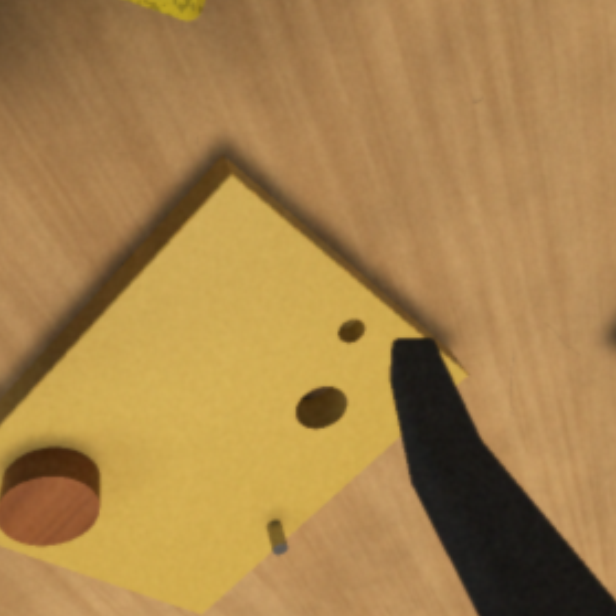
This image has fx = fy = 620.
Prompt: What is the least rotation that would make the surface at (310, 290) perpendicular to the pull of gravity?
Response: 0°

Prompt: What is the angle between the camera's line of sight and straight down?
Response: 35°

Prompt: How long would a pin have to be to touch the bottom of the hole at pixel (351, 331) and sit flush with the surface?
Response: 0.8 cm

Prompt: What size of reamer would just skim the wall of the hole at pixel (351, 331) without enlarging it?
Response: 1.0 cm

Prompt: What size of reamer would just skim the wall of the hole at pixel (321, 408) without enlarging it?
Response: 1.9 cm

